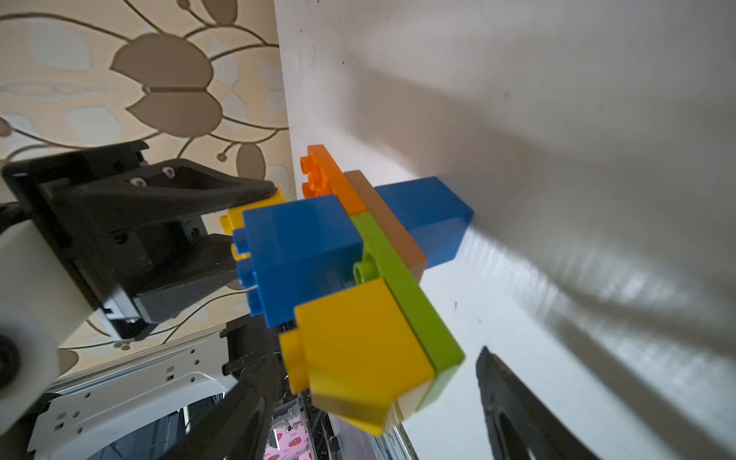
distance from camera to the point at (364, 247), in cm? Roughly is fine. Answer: About 9 cm.
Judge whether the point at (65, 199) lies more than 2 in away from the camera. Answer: Yes.
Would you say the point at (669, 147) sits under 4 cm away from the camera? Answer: No.
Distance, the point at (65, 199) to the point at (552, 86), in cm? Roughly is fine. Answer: About 21 cm.
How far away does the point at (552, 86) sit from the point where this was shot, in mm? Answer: About 78 mm.
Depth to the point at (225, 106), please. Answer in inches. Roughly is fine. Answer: About 19 in.
